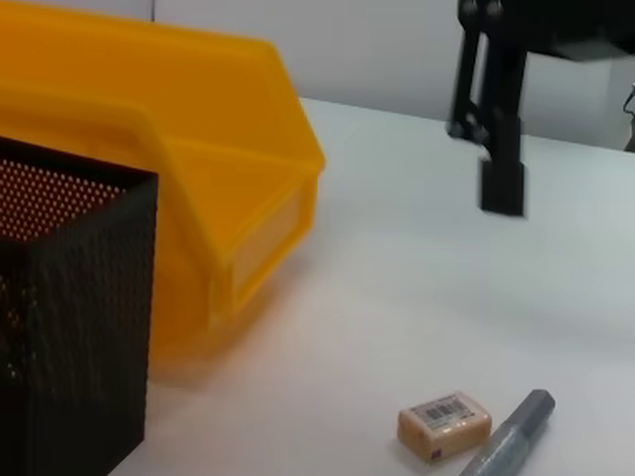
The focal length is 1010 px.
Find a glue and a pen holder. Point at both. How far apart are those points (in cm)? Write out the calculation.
Glue: pixel (499, 448), depth ≈ 38.6 cm
Pen holder: pixel (17, 310), depth ≈ 30.4 cm
Gap across the image ≈ 16.6 cm
Depth gap = 38.6 - 30.4 = 8.2 cm
Straight-line distance = √(gap across the image² + depth gap²) = √(16.6² + 8.2²) = 18.5 cm
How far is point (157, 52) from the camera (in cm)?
53.2
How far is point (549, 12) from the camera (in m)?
0.368
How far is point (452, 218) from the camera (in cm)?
64.1
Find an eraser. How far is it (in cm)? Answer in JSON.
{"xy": [444, 423], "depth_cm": 40.0}
